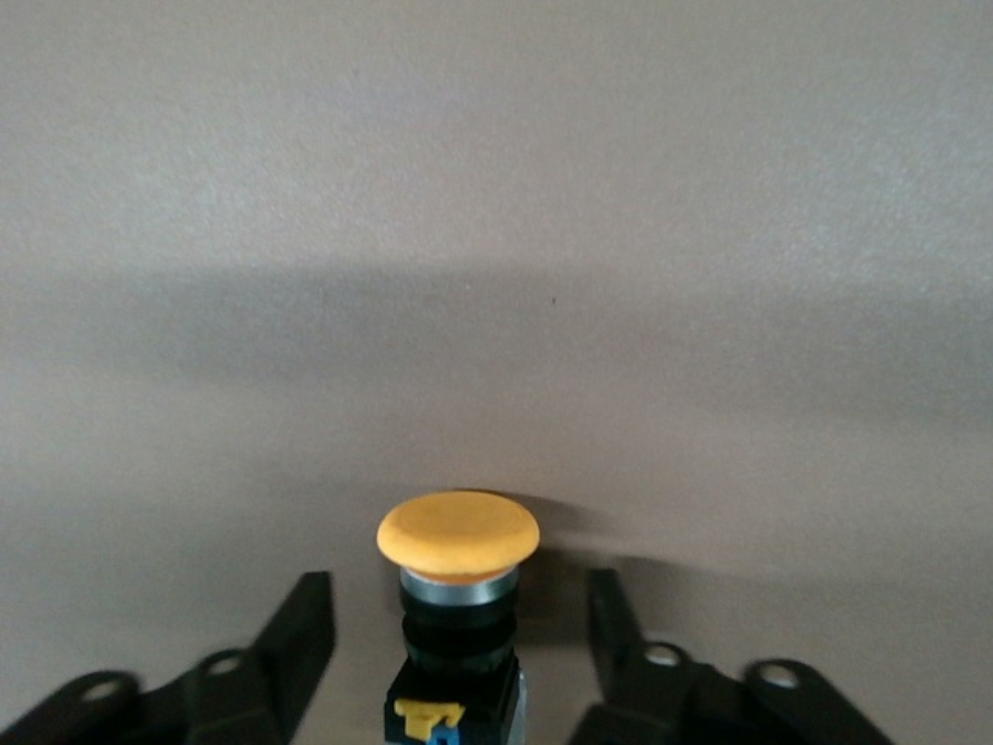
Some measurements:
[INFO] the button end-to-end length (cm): 3.8
